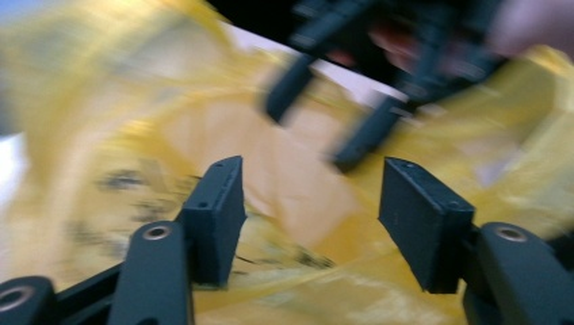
1. Estimate the distance from the camera to point <138, 279>. I need it in meters.
Point <138, 279> sits about 0.053 metres away.
2. Please estimate how far point <349, 142> lies from point <138, 279>. I need it in meters.
Just about 0.100 metres.
3. Are the camera and point <349, 142> more than 0.2 metres apart? Yes or no?
No
4. camera to point <462, 259> distance pls
I need it in meters.
The depth is 0.070 metres.
5. Tell me the distance between point <444, 233> and point <435, 215>. I need it in meters.
0.005 metres or so.
6. Is point <374, 123> less than 0.28 metres away from where the picture was taken? Yes or no?
Yes
7. What's the distance from my viewpoint to point <444, 233> (meters)?
It's about 0.068 metres away.
8. Check: point <435, 215> nearer than 0.1 metres to camera? Yes or no?
Yes
